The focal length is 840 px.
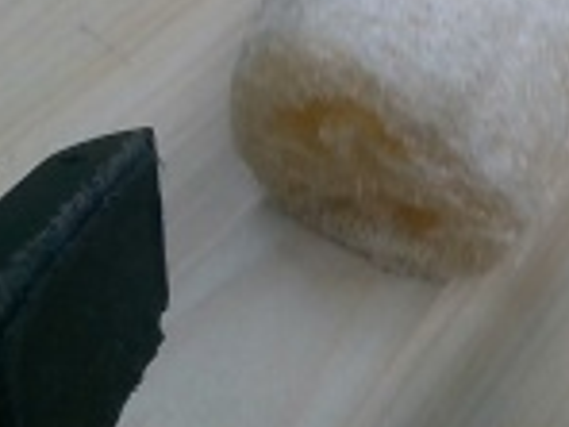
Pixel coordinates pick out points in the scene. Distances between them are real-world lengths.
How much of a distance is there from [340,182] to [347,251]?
3.0cm

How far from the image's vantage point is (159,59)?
206 millimetres

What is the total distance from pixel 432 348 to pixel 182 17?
103 millimetres

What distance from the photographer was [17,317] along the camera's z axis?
0.230 feet

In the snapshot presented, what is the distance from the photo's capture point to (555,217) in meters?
0.18

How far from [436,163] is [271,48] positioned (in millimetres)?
33

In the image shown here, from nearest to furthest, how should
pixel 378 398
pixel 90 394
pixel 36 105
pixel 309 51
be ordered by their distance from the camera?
1. pixel 90 394
2. pixel 309 51
3. pixel 378 398
4. pixel 36 105

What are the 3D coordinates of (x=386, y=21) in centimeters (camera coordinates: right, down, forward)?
(1.6, -3.0, 12.8)

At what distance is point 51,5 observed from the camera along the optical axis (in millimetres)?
218

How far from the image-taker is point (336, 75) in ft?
0.42

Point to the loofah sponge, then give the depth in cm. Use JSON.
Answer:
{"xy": [444, 28], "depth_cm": 12.8}

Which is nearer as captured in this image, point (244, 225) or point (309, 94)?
point (309, 94)

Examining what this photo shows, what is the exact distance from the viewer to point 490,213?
0.445ft

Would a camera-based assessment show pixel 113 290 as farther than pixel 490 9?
No

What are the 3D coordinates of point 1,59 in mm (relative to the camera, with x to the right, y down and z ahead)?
(-68, -38, 212)

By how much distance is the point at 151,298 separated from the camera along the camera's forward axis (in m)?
0.10

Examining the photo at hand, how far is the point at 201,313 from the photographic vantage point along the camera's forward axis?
0.585ft
